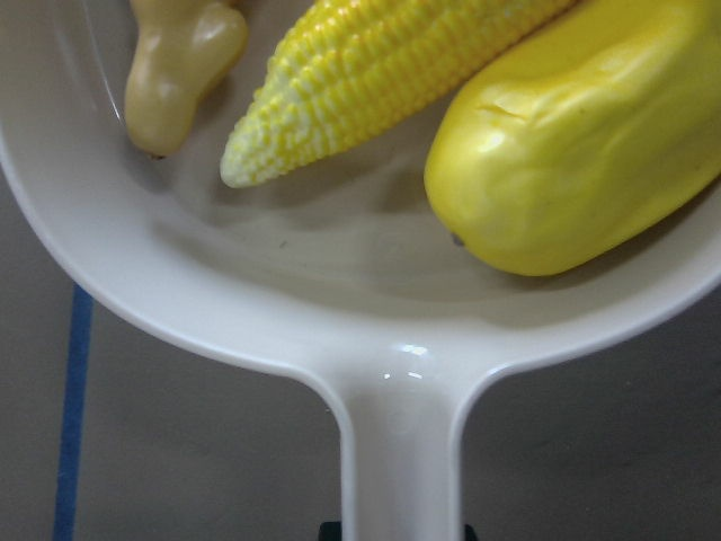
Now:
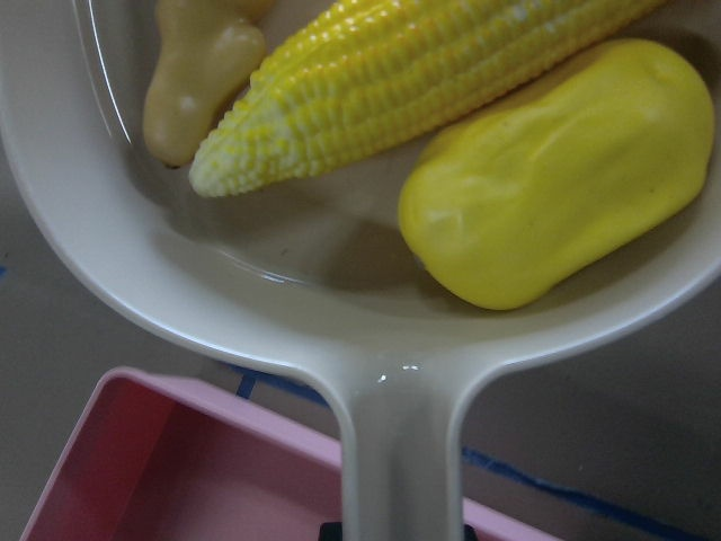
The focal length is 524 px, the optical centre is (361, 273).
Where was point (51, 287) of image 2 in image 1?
out of view
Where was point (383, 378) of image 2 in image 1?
moved
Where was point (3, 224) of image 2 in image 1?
out of view
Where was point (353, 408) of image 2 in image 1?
moved
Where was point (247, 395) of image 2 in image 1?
out of view
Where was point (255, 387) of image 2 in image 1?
out of view
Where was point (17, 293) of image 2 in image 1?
out of view
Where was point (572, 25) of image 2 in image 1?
out of view
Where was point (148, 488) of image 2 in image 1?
out of view
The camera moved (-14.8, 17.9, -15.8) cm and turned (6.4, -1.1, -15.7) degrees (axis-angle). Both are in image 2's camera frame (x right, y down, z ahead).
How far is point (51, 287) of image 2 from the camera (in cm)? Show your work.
Same point in image 1: out of view, so can't triangulate
Depth ≈ 38.9 cm
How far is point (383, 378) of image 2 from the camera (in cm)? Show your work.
Same point in image 1: it moved, so can't triangulate
Depth ≈ 13.4 cm
